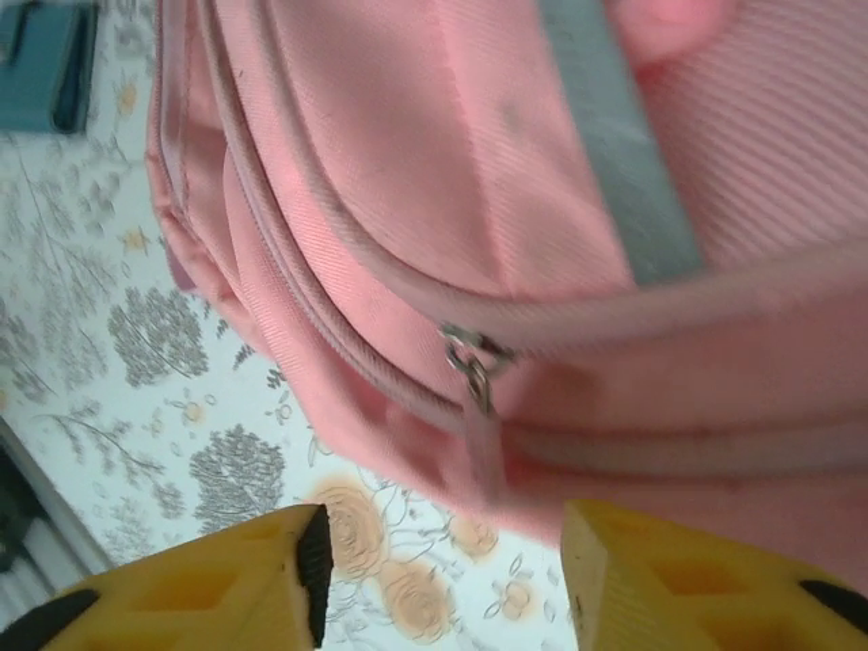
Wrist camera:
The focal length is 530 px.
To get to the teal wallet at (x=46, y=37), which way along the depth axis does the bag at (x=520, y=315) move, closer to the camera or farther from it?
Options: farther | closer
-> farther
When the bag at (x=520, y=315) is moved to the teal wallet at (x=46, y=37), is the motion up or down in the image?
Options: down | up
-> up
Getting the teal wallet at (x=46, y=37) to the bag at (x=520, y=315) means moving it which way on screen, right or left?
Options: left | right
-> right
